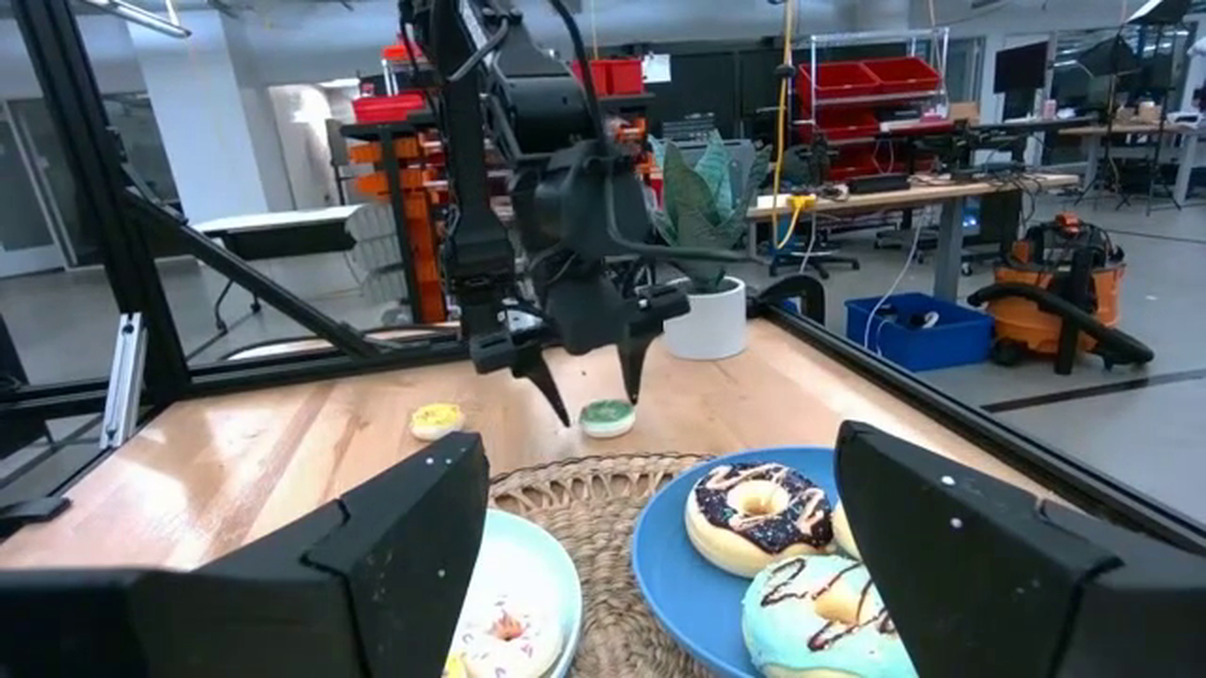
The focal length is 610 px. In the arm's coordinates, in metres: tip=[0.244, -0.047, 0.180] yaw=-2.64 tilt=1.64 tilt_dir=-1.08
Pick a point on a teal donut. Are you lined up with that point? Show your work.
Teal donut: pixel (798, 641)
Going straight down, the gripper lands: below the image
Error right in the image ≈ 0.054 m
Error up in the image ≈ 0.101 m
Image right, in the arm's axes = (cos(yaw), sin(yaw)) = (cos(-2.64), sin(-2.64)) = (-0.877, -0.481)
Image up, in the arm's axes = (-sin(yaw), cos(yaw)) = (0.481, -0.877)
Move = error right * image right + error up * image up = 0.054 * (-0.877, -0.481) + 0.101 * (0.481, -0.877) = (0.001, -0.115) m
Target = tip + move = (0.244, -0.047) + (0.001, -0.115) = (0.245, -0.162) m
Distance to move = sqrt(0.001^2 + (-0.115)^2) = 0.115 m
Lined up (within 0.02 m)? 0.115 >= 0.02, so no
